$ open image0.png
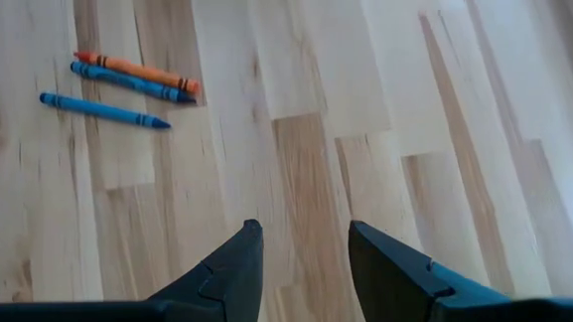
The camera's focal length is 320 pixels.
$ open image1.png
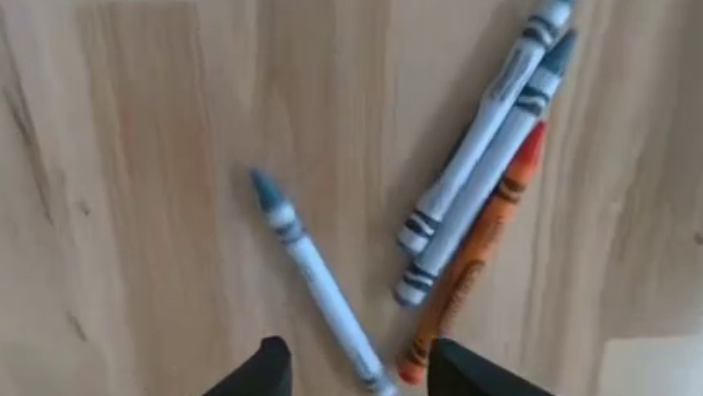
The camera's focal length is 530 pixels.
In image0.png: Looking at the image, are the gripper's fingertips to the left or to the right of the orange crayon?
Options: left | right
right
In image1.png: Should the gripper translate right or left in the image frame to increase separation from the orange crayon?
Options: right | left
left
